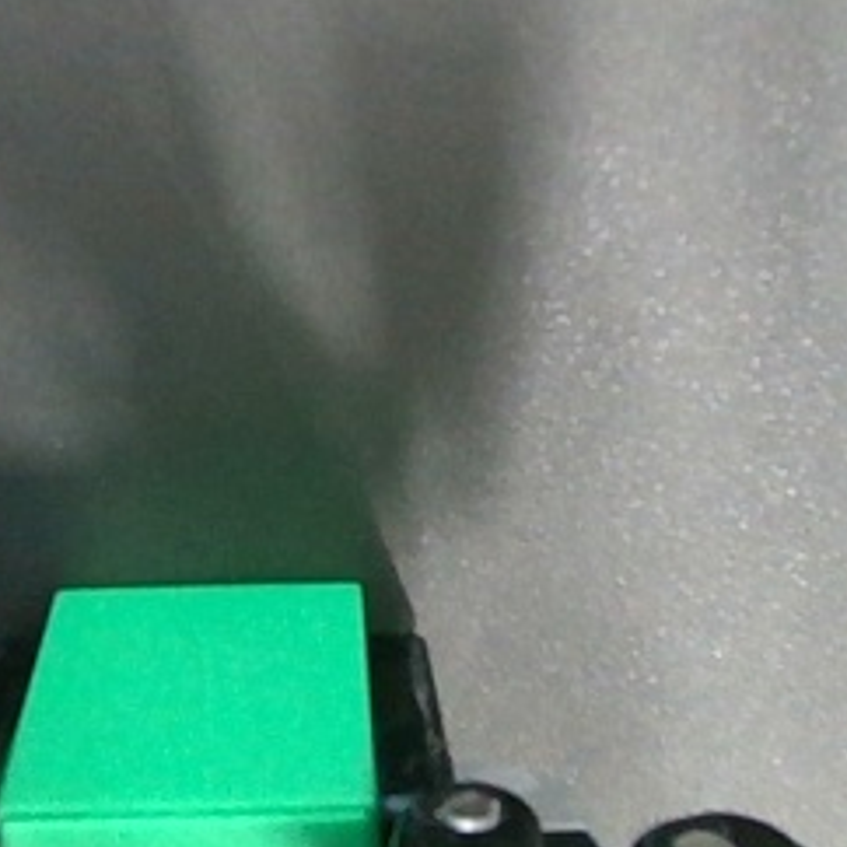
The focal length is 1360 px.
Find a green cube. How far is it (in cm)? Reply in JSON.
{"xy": [190, 796], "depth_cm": 12.3}
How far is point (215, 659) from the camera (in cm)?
14.2
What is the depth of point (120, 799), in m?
0.123
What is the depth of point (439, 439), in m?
0.147
